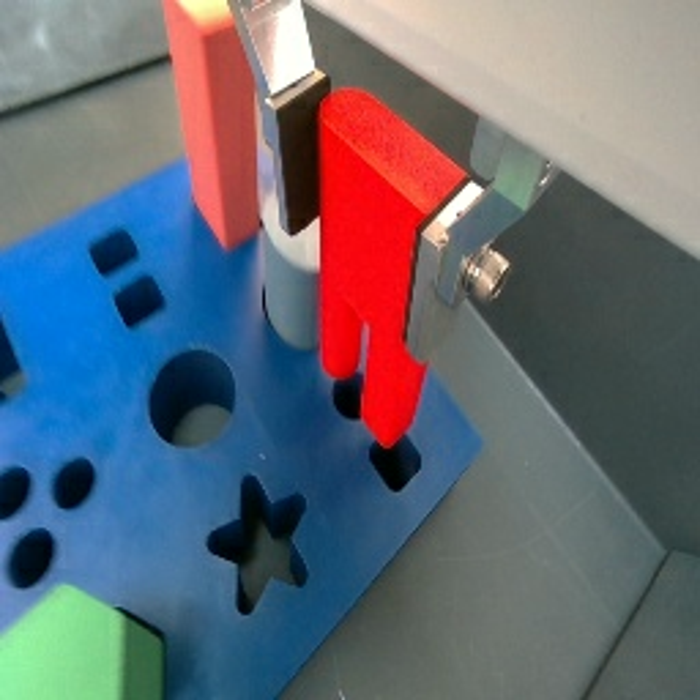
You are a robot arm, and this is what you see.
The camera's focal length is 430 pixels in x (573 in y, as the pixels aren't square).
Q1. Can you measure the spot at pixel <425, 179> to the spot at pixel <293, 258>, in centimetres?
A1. That's roughly 8.7 cm.

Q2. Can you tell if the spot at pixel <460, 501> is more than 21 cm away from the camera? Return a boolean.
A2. True

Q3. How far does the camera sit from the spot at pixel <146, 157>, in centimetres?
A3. Approximately 35.0 cm.

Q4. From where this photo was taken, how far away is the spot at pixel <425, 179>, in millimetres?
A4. Close to 122 mm.

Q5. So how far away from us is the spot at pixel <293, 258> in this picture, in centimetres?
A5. Looks like 19.6 cm.

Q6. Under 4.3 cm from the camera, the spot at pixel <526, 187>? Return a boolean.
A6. False

